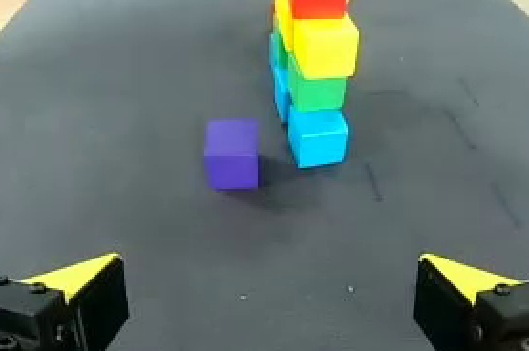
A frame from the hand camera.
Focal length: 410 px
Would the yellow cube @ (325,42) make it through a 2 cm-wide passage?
No.

